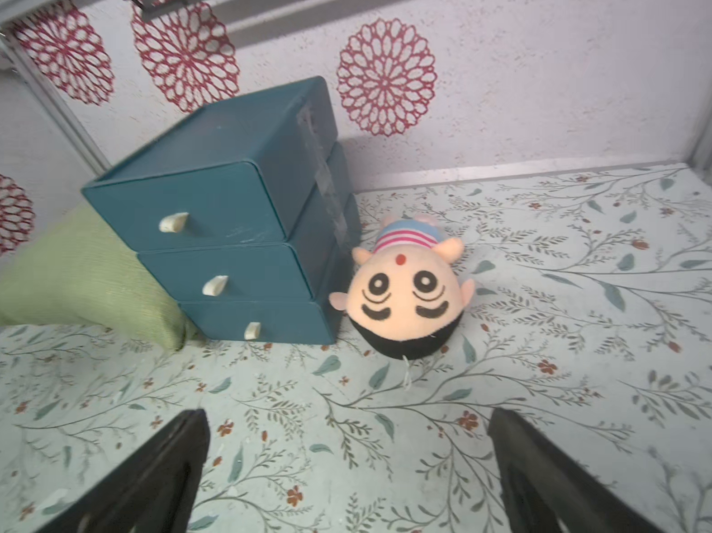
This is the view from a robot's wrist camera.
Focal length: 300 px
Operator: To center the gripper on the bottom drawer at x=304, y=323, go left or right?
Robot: left
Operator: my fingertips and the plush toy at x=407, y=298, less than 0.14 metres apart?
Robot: No.
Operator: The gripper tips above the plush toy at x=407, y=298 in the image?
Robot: No.
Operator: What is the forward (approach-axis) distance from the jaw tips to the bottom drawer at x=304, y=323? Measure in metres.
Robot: 0.212
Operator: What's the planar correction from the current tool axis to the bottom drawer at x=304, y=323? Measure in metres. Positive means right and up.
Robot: -0.051, -0.127
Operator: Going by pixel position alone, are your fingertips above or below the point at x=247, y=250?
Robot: Below.
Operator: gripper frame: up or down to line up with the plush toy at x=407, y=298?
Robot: down
